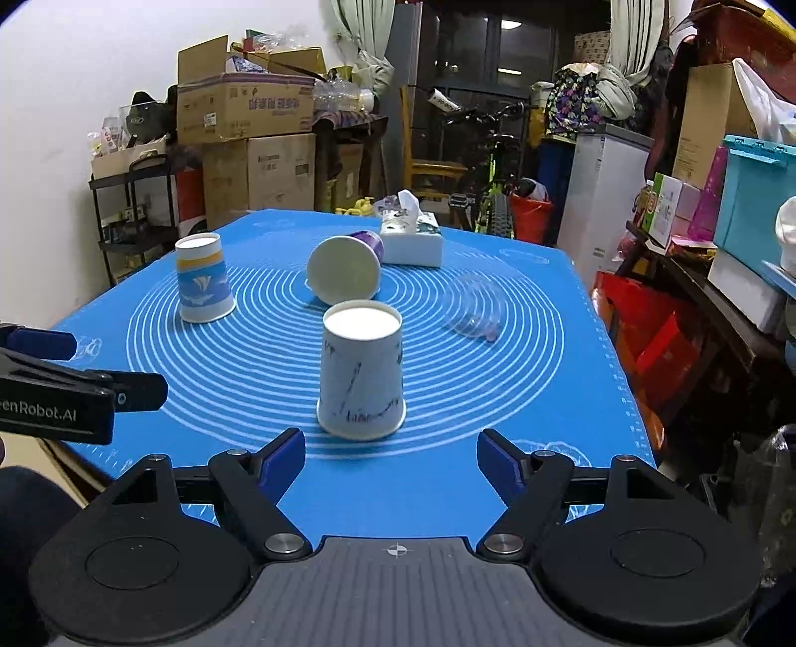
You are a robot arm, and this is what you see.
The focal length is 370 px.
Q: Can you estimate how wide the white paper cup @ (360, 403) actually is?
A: 5.3 cm
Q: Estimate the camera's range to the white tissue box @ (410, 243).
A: 51.2 cm
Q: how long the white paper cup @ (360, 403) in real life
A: 9.7 cm
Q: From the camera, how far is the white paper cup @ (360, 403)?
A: 24.1 cm
